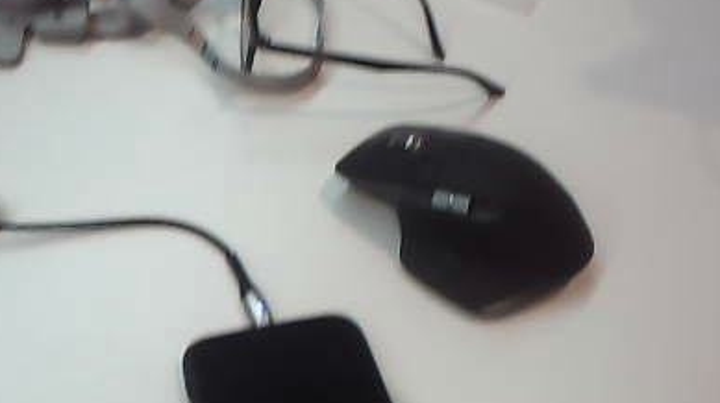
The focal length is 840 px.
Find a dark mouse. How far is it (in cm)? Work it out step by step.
Location: (493, 233)
Opposite edges: (413, 126), (535, 299)
Apparent size = √((535 - 413)² + (299 - 126)²) = 212 px
Actual size ≈ 10.1 cm
Depth = focal length × actual size / apparent size = 840 × 10.1 / 212 = 40.0 cm
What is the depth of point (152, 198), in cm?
41.1
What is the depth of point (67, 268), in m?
0.39
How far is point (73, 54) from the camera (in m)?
0.46
